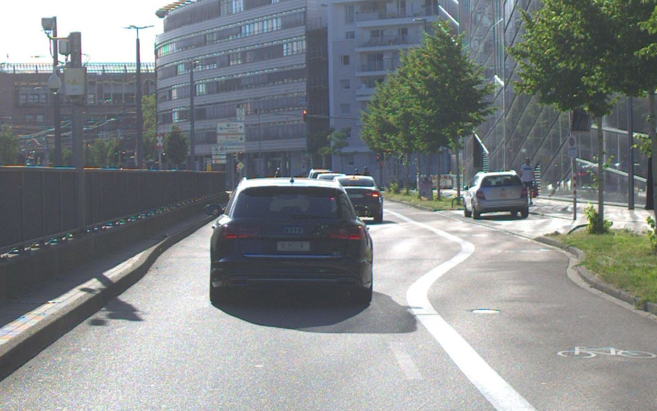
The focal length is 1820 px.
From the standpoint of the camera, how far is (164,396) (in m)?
12.3

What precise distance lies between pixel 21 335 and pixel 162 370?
1729 millimetres

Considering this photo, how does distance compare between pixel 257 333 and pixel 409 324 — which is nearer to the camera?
pixel 257 333

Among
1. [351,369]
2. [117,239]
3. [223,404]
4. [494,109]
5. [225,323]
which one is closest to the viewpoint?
[223,404]

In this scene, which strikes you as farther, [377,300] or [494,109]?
[494,109]

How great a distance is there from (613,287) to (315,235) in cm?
598

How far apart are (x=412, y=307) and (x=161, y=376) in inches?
280

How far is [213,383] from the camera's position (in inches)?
515

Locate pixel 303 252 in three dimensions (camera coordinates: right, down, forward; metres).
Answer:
(-0.26, 0.50, 19.34)

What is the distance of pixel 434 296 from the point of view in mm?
21979

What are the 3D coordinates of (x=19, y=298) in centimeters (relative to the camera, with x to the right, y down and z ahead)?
(-321, 95, 1893)

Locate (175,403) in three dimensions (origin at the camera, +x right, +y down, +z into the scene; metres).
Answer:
(-1.00, 1.29, 11.96)

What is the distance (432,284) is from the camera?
24485 mm

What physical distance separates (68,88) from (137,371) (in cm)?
1397

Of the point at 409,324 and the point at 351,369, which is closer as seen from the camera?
the point at 351,369

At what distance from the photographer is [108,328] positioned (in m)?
17.4

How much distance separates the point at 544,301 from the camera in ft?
69.2

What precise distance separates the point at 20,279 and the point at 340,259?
11.1ft

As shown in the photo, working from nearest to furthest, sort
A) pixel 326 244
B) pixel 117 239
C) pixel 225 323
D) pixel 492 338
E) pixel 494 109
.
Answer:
pixel 492 338
pixel 225 323
pixel 326 244
pixel 117 239
pixel 494 109

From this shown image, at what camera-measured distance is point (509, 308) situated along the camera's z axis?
20.2 meters

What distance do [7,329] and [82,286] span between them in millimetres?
5531

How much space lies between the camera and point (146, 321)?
1824 cm

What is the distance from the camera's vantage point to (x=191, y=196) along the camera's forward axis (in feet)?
163
